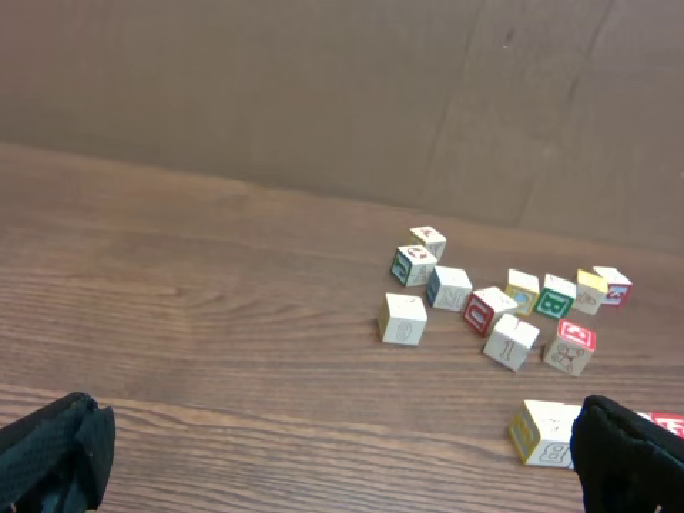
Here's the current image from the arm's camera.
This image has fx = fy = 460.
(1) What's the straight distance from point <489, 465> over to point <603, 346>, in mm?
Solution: 210 millimetres
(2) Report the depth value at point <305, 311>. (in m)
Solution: 0.392 metres
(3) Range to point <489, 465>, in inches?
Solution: 11.6 inches
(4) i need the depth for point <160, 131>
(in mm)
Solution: 580 millimetres
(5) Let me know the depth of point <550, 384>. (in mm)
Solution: 375 millimetres
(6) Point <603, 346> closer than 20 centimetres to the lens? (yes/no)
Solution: No
